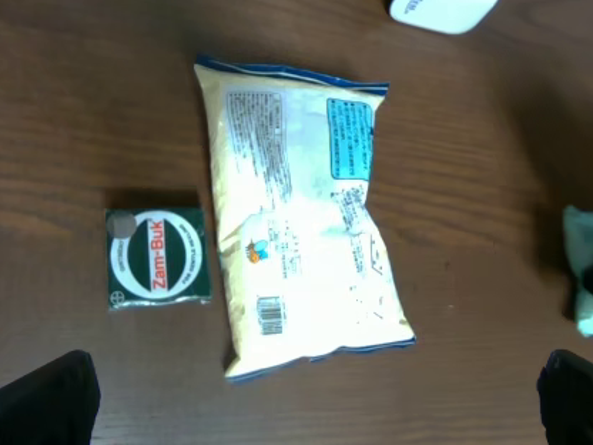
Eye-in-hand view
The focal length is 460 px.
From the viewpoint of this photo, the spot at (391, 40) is 0.41 m away.
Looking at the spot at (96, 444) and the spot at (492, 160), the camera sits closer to the spot at (96, 444).
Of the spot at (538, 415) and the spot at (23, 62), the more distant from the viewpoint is the spot at (538, 415).
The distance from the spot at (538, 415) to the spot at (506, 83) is 0.31 m.
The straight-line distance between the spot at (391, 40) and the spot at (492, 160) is 0.14 m.
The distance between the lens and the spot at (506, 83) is 0.44 m.
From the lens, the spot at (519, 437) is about 0.39 m away.
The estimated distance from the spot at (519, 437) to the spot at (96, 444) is 0.33 m.
